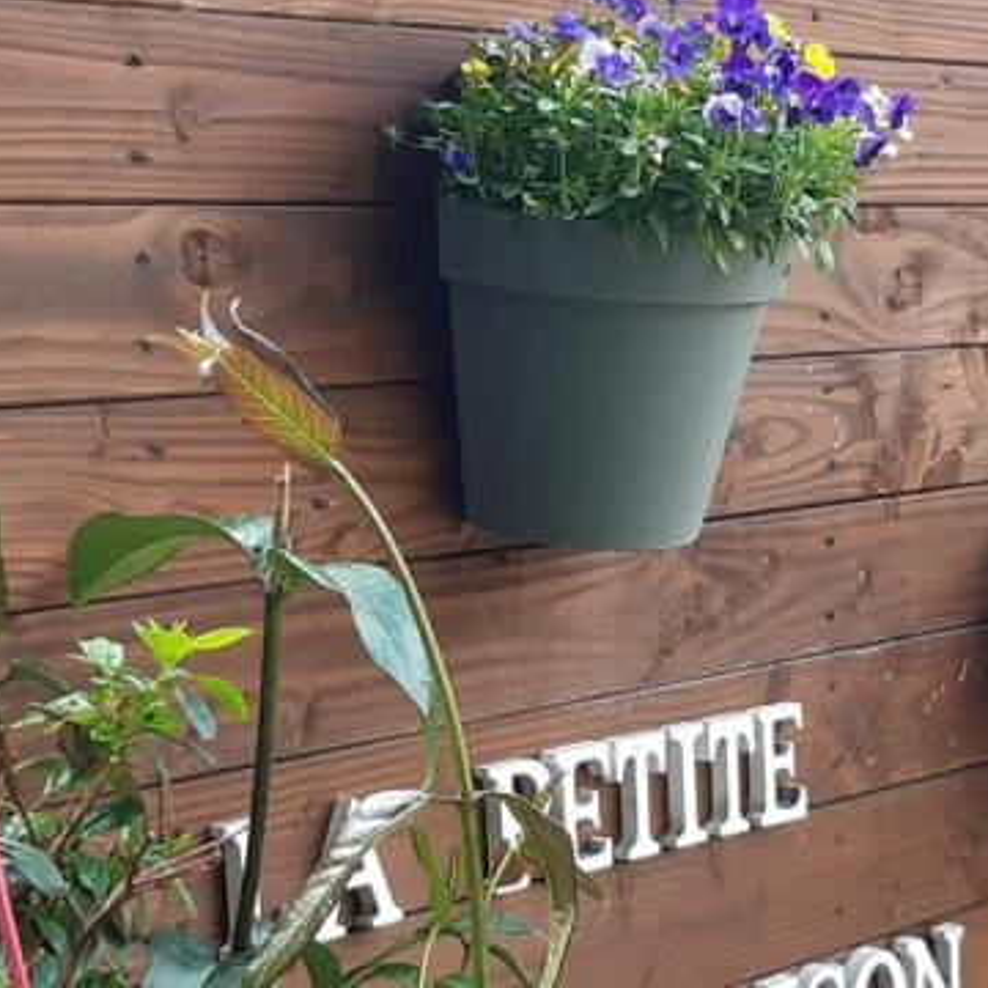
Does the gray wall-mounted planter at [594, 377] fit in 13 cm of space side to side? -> Nope
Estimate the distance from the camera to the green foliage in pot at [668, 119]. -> Around 241 cm
